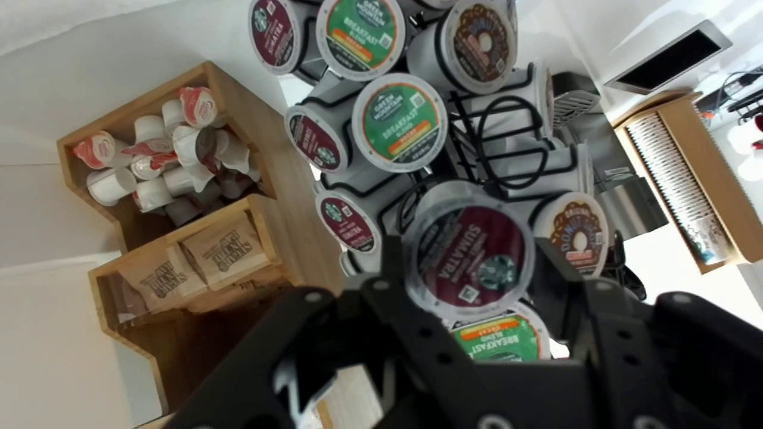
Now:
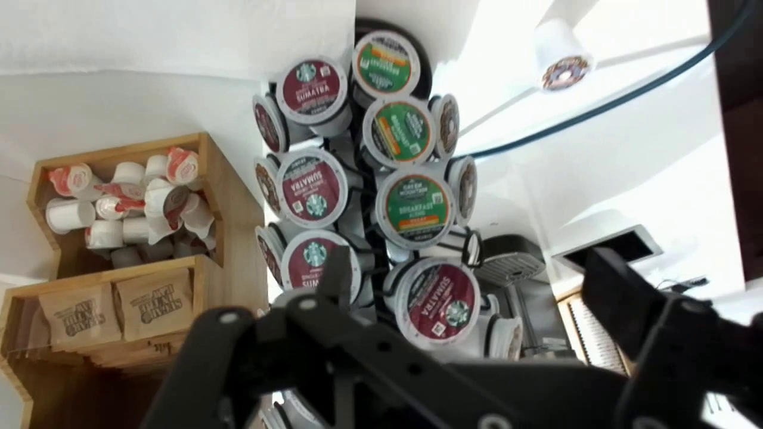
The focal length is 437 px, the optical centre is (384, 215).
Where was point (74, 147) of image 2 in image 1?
[85, 116]
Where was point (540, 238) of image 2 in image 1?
[588, 69]
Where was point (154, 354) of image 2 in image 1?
[241, 292]
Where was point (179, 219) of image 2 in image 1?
[215, 161]
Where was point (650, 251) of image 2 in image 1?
[716, 47]
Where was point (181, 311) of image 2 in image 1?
[253, 252]
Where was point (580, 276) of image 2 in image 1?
[636, 96]
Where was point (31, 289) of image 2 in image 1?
[109, 267]
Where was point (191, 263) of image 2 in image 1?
[245, 206]
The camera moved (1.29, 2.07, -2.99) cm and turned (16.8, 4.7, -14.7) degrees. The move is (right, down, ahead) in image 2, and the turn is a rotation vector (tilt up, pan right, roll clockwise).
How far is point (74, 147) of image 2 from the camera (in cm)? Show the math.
Same point in image 1: (85, 116)
Lens distortion: small
Without the rotation = (85, 116) rotated by (-16.8, -4.7, 14.7) degrees = (66, 165)
Parallax in y = 165 - 147 = 18 px
Pixels from centre = 165 - 215 = -50 px
Depth = (focal length * move down - pixels from centre * move ahead) / parallax = (437 * 2.07 - (-50) * (-2.99)) / 18 = (904.59 - 149.5) / 18 = 755.09 / 18 = 41.9 cm
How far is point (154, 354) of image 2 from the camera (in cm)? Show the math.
Same point in image 1: (241, 292)
Lens distortion: small
Without the rotation = (241, 292) rotated by (-16.8, -4.7, 14.7) degrees = (151, 388)
Parallax in y = 388 - 354 = 34 px
Pixels from centre = 388 - 215 = 173 px
Depth = (focal length * move down - pixels from centre * move ahead) / parallax = (437 * 2.07 - 173 * (-2.99)) / 34 = (904.59 - (-517.27)) / 34 = 1421.86 / 34 = 41.8 cm
